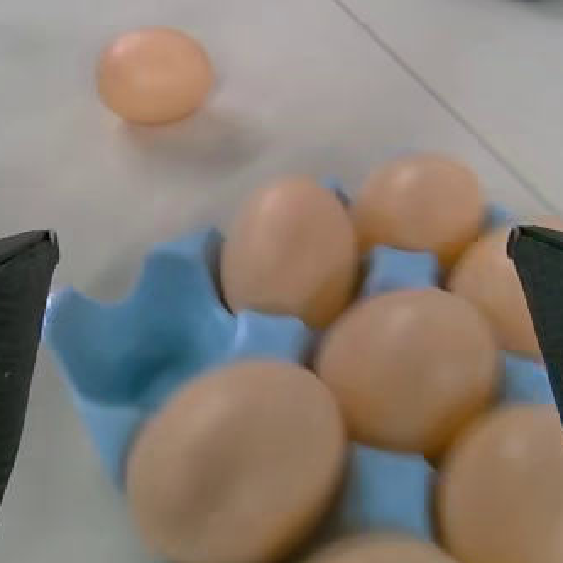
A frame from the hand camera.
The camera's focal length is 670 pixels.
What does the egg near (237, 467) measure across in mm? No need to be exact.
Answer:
49
